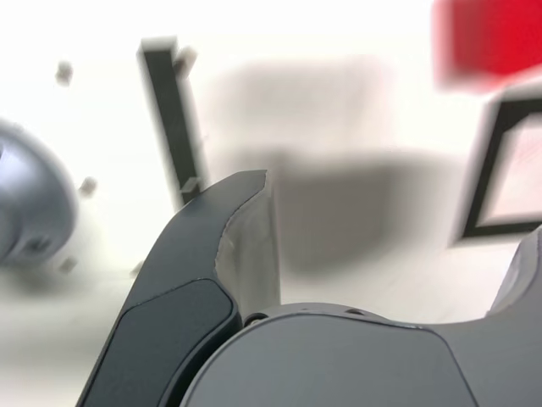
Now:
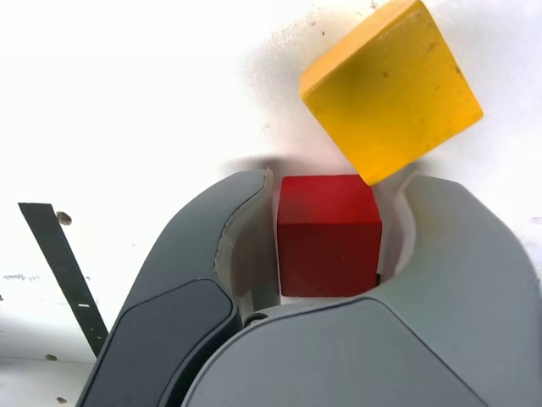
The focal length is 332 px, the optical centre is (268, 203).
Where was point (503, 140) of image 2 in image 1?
out of view
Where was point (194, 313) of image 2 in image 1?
on the gripper
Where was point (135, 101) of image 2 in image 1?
out of view
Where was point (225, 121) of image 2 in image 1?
out of view
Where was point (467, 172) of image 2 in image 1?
out of view
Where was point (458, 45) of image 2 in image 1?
out of view
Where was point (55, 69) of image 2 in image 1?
out of view
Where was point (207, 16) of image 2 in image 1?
out of view
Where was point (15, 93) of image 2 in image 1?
out of view
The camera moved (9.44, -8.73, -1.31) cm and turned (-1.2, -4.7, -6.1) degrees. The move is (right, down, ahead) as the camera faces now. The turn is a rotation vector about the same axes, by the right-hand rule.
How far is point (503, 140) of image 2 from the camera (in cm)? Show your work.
In image 1: out of view, so can't triangulate
Depth ~ 14.2 cm
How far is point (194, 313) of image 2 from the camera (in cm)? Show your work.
In image 1: it moves with the camera, so can't triangulate
Depth ~ 6.8 cm
